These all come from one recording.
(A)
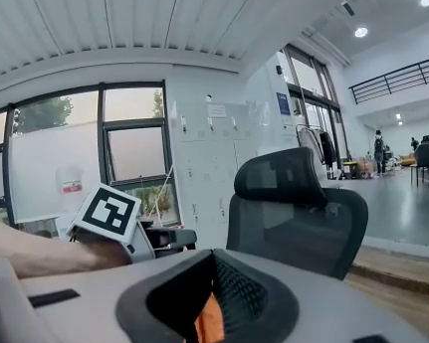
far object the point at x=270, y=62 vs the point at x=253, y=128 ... point at x=270, y=62
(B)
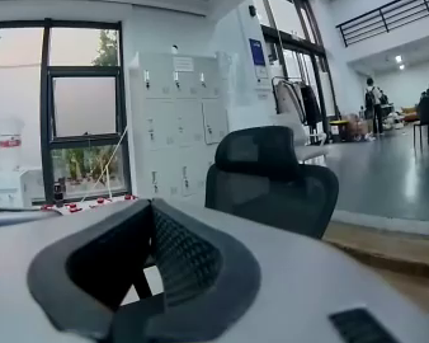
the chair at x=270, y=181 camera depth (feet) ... 2
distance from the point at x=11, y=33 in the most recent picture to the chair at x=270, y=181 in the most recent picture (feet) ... 9
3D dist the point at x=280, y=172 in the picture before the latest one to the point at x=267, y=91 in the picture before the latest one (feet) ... 9
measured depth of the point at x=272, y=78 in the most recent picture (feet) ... 10
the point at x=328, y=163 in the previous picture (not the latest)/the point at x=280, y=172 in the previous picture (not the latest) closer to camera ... point at x=280, y=172 in the previous picture (not the latest)
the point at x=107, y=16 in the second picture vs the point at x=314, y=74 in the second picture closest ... point at x=107, y=16 in the second picture
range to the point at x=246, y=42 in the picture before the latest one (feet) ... 6
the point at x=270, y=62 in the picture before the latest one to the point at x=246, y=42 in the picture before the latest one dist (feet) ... 4
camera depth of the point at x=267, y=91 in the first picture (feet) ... 8
